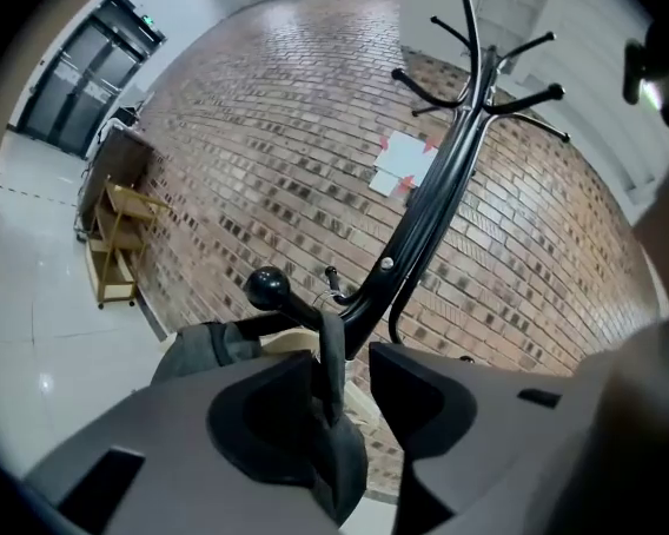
> what is distance of the surface at (298, 285) to the camera
Give it in millimetres. No need to be exact. Use a full sentence.
From the look of it, the surface at (298, 285) is 669 mm from the camera.
> Which of the surface at (352, 203) and the surface at (203, 305) is at the greater distance from the camera? Use a full sentence.
As for the surface at (352, 203) and the surface at (203, 305), the farther away is the surface at (203, 305).
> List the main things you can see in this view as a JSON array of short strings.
["black coat rack", "dark fabric item with a strap", "brick-patterned wall", "white papers with red tape", "gold-framed shelf cart", "glass doors", "shiny pale floor", "gripper jaws"]
> whats closer to the camera the surface at (258, 256) or the ball-tipped hook at (269, 289)
Use a full sentence.
When the surface at (258, 256) and the ball-tipped hook at (269, 289) are compared by distance to the camera, the closer is the ball-tipped hook at (269, 289).
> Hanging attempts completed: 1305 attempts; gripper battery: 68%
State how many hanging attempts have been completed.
1305 attempts
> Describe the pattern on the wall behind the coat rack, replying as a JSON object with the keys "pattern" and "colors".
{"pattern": "rows of bricks", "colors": ["tan", "reddish brown", "dark brown"]}
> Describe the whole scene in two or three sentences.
A gripper reaches toward a black coat rack, where a dark strap hangs on one of the lower hooks. Behind the rack is a brick-patterned wall with white papers taped to it. To the left are a gold-framed shelf cart, a shiny pale floor and dark-framed glass doors.
